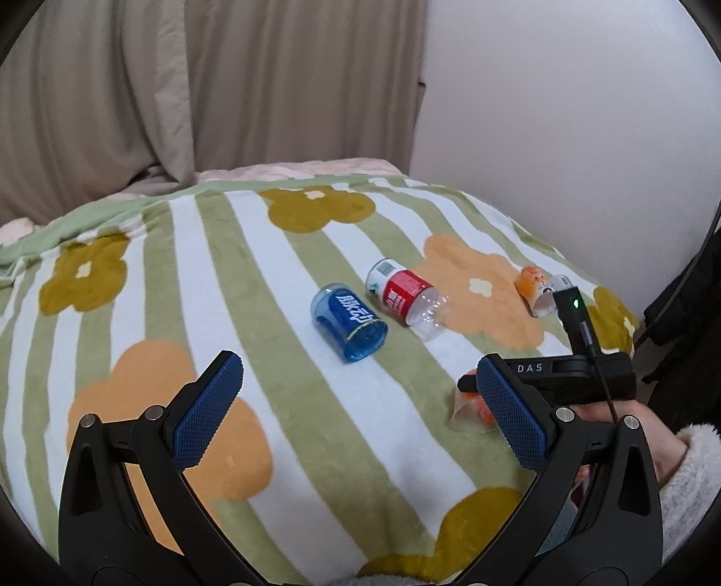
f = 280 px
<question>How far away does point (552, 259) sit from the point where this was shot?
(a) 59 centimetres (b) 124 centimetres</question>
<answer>a</answer>
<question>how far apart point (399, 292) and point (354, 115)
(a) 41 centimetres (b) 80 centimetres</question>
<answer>b</answer>
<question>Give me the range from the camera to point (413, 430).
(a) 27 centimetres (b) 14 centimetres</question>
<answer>a</answer>
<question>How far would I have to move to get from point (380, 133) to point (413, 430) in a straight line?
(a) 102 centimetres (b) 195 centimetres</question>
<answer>a</answer>
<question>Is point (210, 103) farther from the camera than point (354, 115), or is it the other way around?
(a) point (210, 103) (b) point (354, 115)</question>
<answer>b</answer>
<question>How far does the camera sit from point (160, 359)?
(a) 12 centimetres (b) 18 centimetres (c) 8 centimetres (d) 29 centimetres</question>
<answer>d</answer>
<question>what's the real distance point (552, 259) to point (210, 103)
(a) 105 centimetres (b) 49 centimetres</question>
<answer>a</answer>
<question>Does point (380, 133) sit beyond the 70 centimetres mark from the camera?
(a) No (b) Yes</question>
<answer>b</answer>
